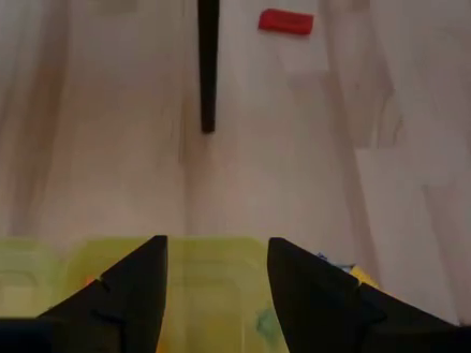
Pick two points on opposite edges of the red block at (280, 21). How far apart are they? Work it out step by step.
Actual span ≈ 5.0 cm
Opposite edges: (260, 18), (312, 26)
Span in the image = √((312 - 260)² + (26 - 18)²) = 53 px
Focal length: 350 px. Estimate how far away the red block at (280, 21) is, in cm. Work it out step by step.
Depth = focal length × actual span / span in the image = 350 × 5.0 / 53 = 33.0 cm
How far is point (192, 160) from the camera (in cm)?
28.4
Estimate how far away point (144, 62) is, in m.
0.325
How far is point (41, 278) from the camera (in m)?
0.250
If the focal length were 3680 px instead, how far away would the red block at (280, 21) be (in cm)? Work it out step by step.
Depth = focal length × actual span / span in the image = 3680 × 5.0 / 53 = 347.2 cm
